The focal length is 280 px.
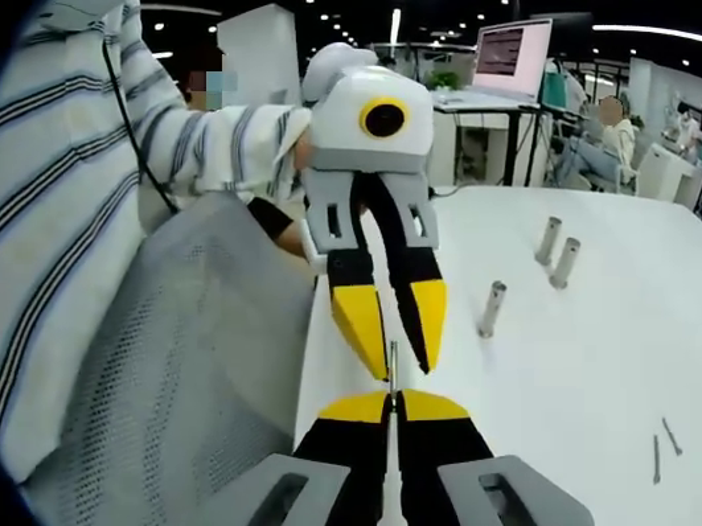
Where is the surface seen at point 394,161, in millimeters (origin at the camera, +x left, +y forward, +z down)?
(-27, 169, -64)

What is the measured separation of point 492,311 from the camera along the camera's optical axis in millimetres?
223

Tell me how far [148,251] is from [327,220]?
0.155 metres

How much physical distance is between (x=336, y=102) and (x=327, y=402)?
0.725 ft

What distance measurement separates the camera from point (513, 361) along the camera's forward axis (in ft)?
0.706

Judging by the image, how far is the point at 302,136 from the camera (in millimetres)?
231

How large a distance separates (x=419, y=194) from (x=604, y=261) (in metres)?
0.359

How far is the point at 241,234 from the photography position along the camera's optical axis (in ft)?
0.879

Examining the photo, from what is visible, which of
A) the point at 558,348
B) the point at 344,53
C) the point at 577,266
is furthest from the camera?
the point at 577,266

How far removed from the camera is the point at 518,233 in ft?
1.229

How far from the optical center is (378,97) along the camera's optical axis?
0.427ft

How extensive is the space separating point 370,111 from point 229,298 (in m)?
0.194

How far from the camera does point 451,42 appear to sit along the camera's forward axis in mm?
3868

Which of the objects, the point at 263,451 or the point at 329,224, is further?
the point at 263,451

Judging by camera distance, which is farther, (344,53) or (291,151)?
(291,151)

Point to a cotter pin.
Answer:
(393, 365)

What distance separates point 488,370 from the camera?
21.5cm

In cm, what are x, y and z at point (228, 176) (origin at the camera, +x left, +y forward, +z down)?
(12.5, 25.4, -8.6)
